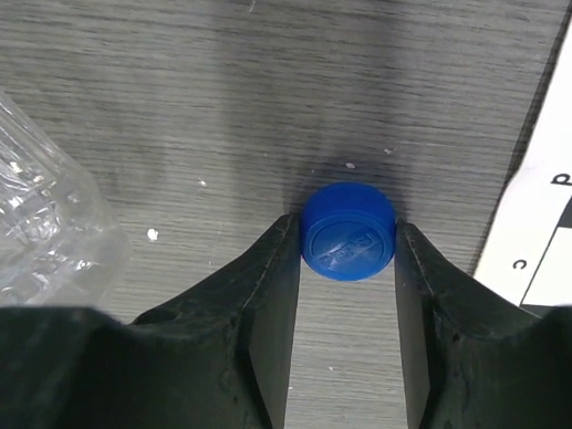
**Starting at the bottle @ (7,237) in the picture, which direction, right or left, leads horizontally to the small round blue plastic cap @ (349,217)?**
right

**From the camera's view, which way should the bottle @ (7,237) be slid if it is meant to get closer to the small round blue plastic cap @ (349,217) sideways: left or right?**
right

